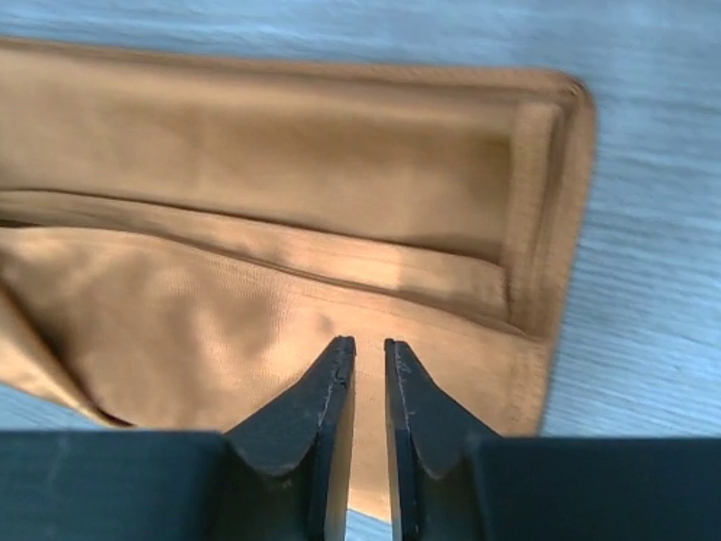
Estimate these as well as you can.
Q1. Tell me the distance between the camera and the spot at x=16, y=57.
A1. 21.8 cm

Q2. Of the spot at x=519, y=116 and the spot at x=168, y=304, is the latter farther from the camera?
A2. yes

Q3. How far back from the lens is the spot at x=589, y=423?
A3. 16.9 cm

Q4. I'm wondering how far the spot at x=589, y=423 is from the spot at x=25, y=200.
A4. 23.1 cm

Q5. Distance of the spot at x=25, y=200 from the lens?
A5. 23.6 cm

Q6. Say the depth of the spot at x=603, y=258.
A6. 15.5 cm

